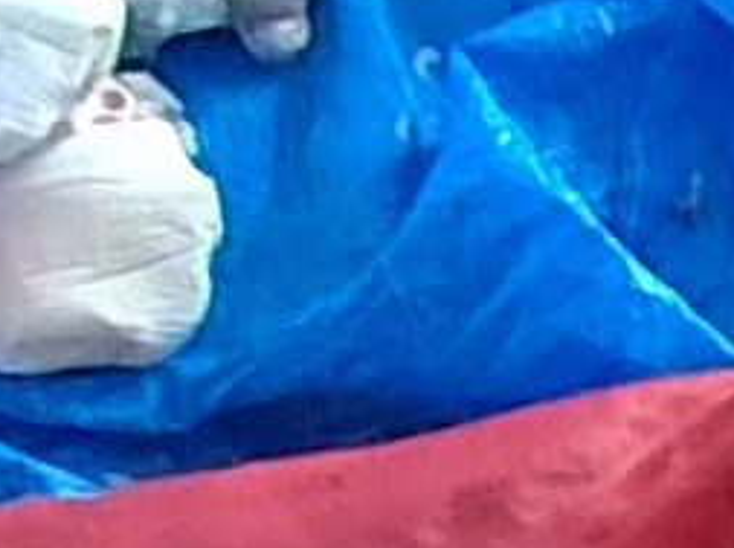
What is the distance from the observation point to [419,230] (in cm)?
87.6

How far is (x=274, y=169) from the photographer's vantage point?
1006mm

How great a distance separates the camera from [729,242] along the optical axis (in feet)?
3.310

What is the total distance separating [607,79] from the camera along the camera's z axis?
101.8 centimetres

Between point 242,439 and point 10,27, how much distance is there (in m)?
0.237

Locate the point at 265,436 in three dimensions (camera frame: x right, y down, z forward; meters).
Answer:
(-0.046, 0.075, 0.885)

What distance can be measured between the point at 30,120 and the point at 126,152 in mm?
51

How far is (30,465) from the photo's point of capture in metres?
0.874

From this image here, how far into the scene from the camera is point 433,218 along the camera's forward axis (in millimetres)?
878

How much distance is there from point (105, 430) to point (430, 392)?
16.1 cm

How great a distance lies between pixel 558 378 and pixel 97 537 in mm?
431

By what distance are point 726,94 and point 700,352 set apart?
0.216 metres

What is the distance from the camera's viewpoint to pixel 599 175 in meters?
1.014

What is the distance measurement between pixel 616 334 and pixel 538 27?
0.776ft

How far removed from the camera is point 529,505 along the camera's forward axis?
1.452 ft

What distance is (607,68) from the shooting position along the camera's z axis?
3.341 feet

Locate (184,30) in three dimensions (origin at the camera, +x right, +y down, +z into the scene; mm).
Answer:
(-100, -135, 1052)

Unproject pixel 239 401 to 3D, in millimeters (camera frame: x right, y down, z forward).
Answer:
(-58, 59, 887)
